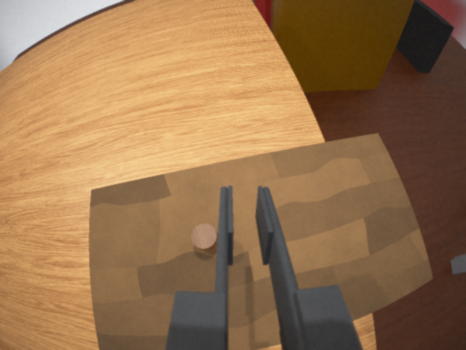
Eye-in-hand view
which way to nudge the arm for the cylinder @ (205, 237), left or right Confirmed: left.
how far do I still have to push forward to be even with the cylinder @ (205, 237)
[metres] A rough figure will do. Close to 0.06 m.
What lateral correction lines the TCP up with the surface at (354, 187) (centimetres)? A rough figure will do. Close to 15 cm right.
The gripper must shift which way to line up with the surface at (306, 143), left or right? Right for the surface at (306, 143).
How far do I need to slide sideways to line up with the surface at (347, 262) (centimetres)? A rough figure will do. Roughly 12 cm right.
